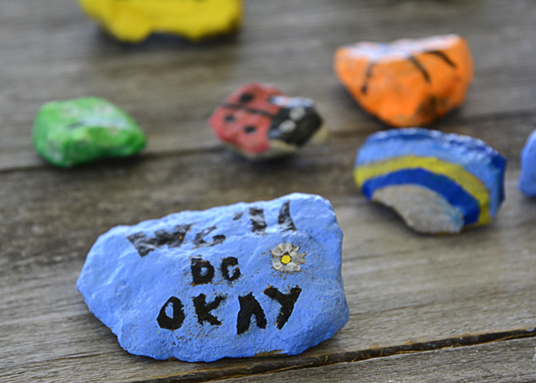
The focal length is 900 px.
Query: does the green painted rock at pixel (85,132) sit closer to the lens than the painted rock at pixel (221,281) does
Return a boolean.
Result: false
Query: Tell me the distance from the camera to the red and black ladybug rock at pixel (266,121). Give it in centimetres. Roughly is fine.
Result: Relative to the camera, the red and black ladybug rock at pixel (266,121) sits at a depth of 36 cm.
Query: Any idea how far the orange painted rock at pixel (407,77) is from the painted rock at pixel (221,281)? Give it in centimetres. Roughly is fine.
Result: distance from the orange painted rock at pixel (407,77) to the painted rock at pixel (221,281) is roughly 14 cm
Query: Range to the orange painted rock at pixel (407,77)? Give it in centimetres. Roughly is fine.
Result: From the viewpoint of this photo, the orange painted rock at pixel (407,77) is 37 cm away.
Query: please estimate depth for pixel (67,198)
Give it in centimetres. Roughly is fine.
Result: Pixel (67,198) sits 34 cm from the camera.
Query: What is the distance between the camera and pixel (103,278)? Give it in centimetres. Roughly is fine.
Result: From the viewpoint of this photo, pixel (103,278) is 29 cm away.
